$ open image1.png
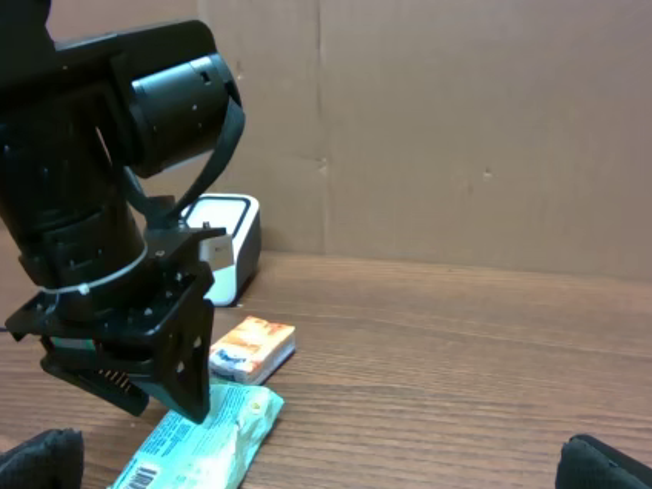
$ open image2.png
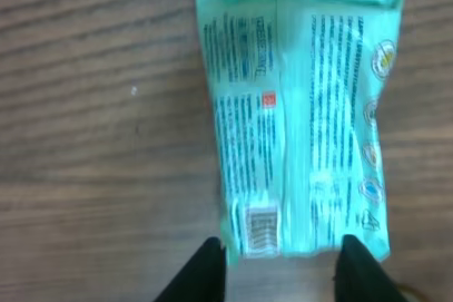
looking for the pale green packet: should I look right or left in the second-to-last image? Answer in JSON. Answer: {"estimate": "left"}
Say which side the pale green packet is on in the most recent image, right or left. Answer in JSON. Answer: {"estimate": "right"}
